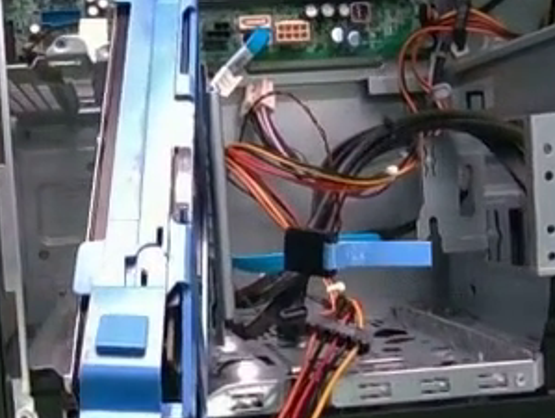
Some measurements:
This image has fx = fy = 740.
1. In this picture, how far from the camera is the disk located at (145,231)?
That's 16.5 centimeters.
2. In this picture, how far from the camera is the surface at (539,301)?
That's 36.0 centimeters.
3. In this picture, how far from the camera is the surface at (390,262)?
That's 23.5 centimeters.
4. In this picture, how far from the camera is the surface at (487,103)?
That's 39.2 centimeters.
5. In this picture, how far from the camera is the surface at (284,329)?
That's 38.4 centimeters.
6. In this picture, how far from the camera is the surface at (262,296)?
That's 36.5 centimeters.
